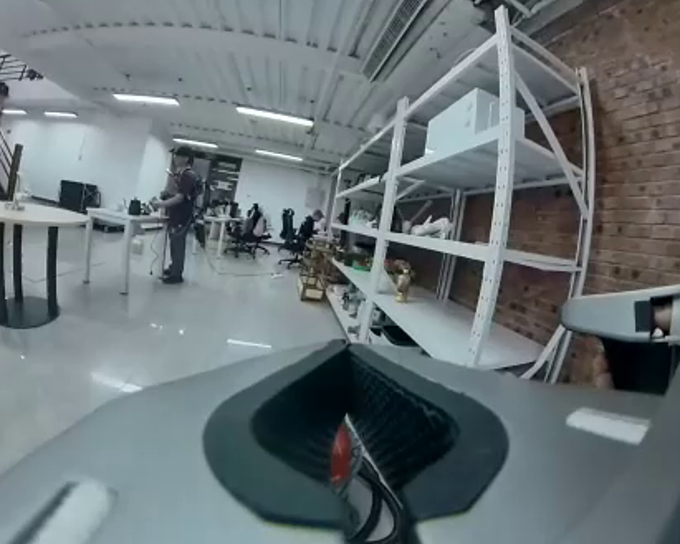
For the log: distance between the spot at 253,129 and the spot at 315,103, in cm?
191 centimeters.
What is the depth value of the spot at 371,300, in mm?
1689 millimeters.
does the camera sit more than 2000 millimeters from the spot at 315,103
Yep.
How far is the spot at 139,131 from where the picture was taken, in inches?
149 inches.
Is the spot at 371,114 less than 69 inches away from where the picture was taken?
Nope.
